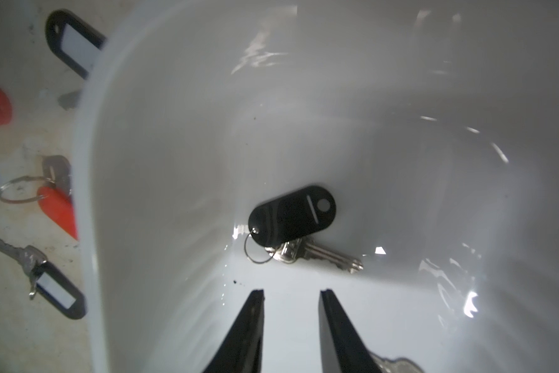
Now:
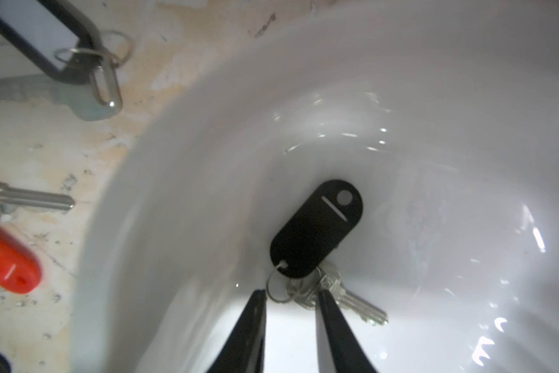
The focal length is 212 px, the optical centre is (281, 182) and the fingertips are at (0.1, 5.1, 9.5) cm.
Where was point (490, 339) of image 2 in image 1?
[478, 292]
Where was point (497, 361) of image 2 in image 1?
[485, 312]
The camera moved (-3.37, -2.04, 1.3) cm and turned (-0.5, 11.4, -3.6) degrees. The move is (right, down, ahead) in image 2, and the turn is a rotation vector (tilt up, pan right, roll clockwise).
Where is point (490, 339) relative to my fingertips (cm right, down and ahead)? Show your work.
In image 1: (478, 292)
Lens distortion: small
With the camera's turn undone = (478, 292) rotated by (0.5, -11.4, 3.6) degrees = (405, 284)
Shift in x = 405 − 490 = -85 px
Pixels from centre = 405 − 281 = 124 px
Depth = (focal length × move right − pixels from centre × move ahead) / shift = (212 × (-3.37) − 124 × 1.3) / (-85) = (-714.44 − 161.2) / (-85) = -875.64 / (-85) = 10.3 cm
Right of the camera ≈ 10.2 cm
Down from the camera ≈ 7.2 cm
From the fingertips = (right, down, depth) − fingertips = (10.2, 7.2, 10.3) − (0.1, 5.1, 9.5) = (10.1, 2.1, 0.8) cm
Between the fingers? no
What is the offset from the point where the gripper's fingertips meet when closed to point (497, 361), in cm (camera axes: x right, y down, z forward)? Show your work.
In image 1: (485, 312)
Lens distortion: small
With the camera's turn undone = (485, 312) rotated by (0.5, -11.4, 3.6) degrees = (409, 301)
Shift in x = 409 − 497 = -88 px
Pixels from centre = 409 − 281 = 128 px
Depth = (focal length × move right − pixels from centre × move ahead) / shift = (212 × (-3.37) − 128 × 1.3) / (-88) = (-714.44 − 166.4) / (-88) = -880.84 / (-88) = 10.0 cm
Right of the camera ≈ 10.2 cm
Down from the camera ≈ 7.9 cm
From the fingertips = (right, down, depth) − fingertips = (10.2, 7.9, 10.0) − (0.1, 5.1, 9.5) = (10.1, 2.8, 0.5) cm
Between the fingers? no
